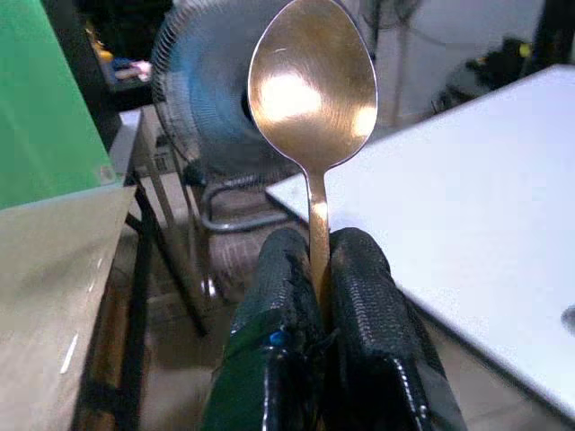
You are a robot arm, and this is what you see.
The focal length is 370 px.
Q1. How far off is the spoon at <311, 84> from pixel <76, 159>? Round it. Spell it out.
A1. forty-eight centimetres

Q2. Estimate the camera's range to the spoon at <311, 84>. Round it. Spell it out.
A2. twelve centimetres

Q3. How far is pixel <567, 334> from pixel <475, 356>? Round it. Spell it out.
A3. six centimetres

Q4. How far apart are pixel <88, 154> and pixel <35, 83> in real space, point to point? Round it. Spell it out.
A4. ten centimetres

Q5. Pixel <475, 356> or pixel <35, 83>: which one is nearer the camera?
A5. pixel <475, 356>

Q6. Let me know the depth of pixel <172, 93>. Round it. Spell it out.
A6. seventy-four centimetres

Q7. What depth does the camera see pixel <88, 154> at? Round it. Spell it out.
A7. forty-nine centimetres

